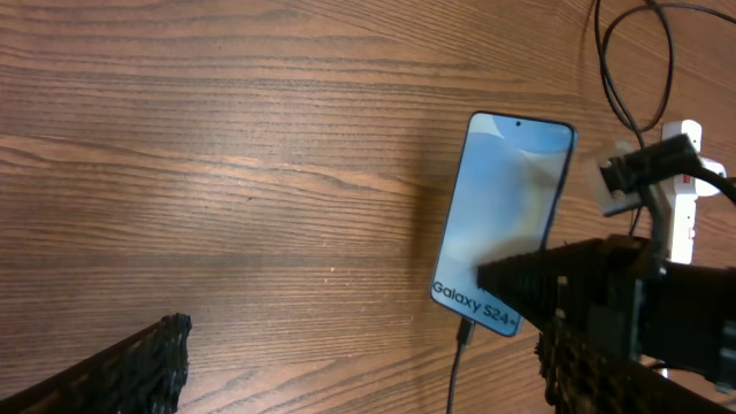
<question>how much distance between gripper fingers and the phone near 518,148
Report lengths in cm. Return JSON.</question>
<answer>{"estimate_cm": 21.7}</answer>
